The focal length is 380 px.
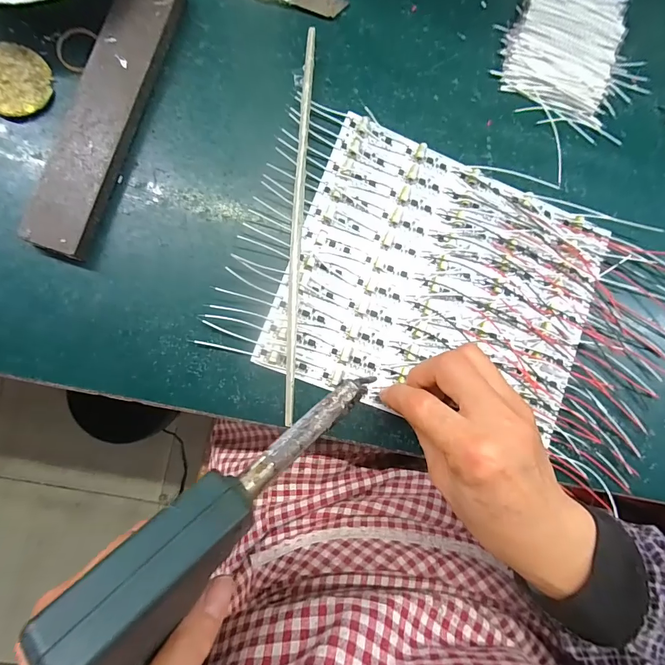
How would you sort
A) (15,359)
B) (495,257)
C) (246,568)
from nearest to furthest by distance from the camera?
(15,359) → (495,257) → (246,568)

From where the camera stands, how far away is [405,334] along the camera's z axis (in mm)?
282

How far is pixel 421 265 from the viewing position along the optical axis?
0.286 m

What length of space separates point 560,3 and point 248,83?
256mm

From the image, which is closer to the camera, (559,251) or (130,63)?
(130,63)

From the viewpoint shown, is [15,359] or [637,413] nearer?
[15,359]

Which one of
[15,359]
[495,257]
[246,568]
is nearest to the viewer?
[15,359]

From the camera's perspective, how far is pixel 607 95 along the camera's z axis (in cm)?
32.2

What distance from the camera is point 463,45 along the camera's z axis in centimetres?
30.5

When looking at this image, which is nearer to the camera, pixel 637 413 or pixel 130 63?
pixel 130 63

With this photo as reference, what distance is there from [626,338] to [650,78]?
226 millimetres

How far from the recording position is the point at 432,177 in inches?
11.52

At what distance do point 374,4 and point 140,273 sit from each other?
267 mm

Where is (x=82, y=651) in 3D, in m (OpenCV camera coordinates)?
(-0.081, 0.104, 0.125)

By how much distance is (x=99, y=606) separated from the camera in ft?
0.434

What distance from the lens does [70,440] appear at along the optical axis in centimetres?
94.2

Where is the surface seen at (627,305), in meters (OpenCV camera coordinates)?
(0.241, -0.022, 0.313)

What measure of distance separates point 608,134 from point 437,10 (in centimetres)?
17.2

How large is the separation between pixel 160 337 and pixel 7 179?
0.452 ft

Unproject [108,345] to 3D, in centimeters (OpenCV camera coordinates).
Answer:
(-14.7, 0.8, 25.1)

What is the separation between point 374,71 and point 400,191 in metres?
0.094

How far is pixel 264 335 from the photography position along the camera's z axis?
0.869ft

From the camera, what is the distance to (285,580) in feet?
0.942
